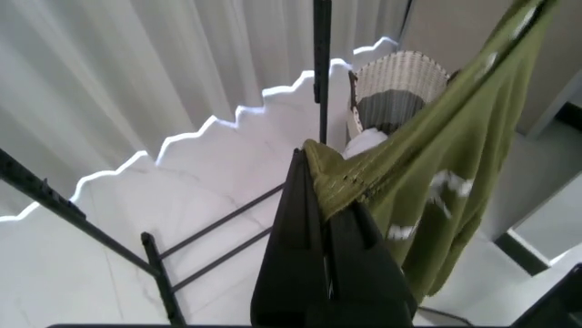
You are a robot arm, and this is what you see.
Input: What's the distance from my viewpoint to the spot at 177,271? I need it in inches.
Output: 42.3
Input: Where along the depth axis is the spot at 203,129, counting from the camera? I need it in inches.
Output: 58.4
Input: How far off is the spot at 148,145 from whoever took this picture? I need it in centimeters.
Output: 135.3
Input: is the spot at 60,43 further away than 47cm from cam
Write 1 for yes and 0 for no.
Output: 1
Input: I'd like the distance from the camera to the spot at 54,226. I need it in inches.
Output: 47.8
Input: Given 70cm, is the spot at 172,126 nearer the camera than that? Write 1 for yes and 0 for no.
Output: 0
